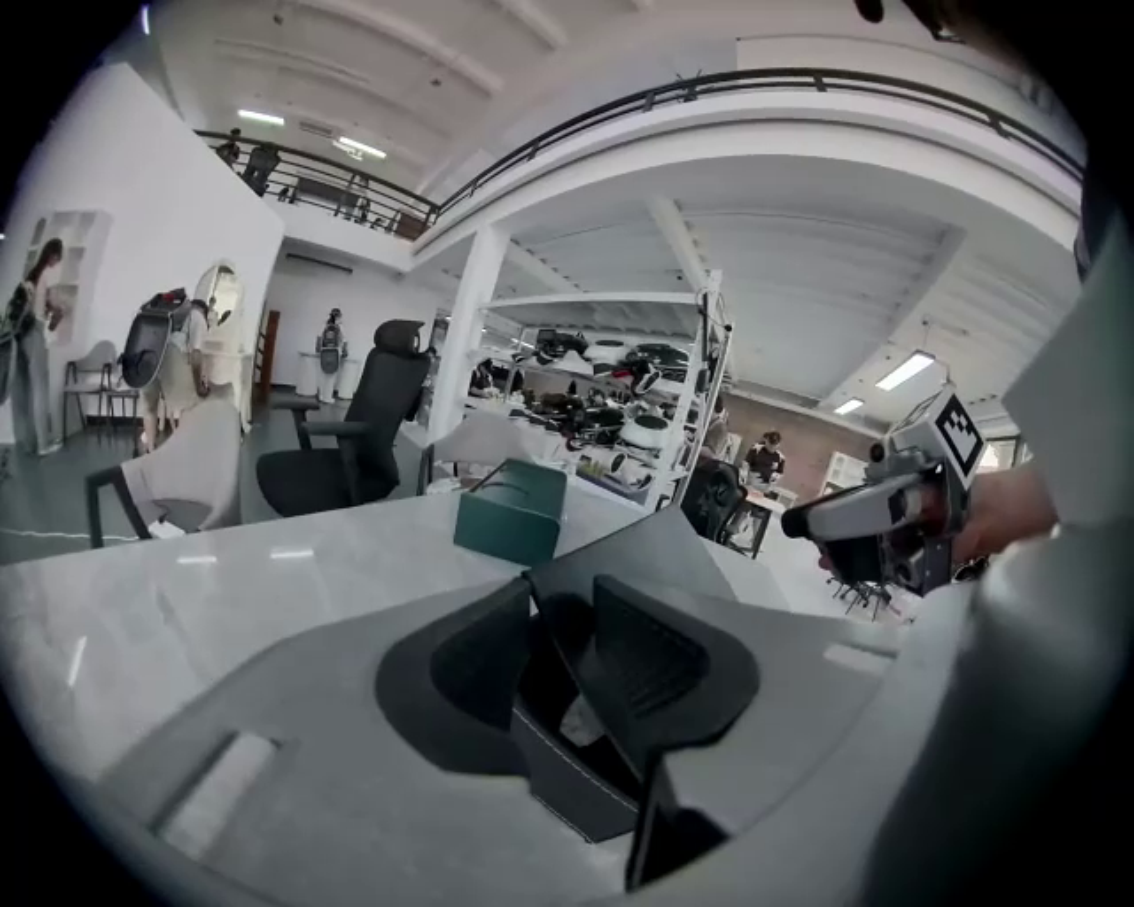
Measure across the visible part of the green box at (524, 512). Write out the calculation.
True size ~ 13.7 cm
Endpoints: (461, 497), (558, 521)
Apparent size = sqrt((558 - 461)**2 + (521 - 497)**2) = 100 px
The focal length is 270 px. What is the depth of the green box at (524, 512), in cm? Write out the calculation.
Distance = focal length * true size / apparent size = 270 * 13.7 / 100 = 37.0 cm
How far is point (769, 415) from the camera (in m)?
4.799
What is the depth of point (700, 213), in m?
1.529
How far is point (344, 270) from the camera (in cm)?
317.0
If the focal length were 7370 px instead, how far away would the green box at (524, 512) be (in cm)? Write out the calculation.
Distance = focal length * true size / apparent size = 7370 * 13.7 / 100 = 1009.7 cm
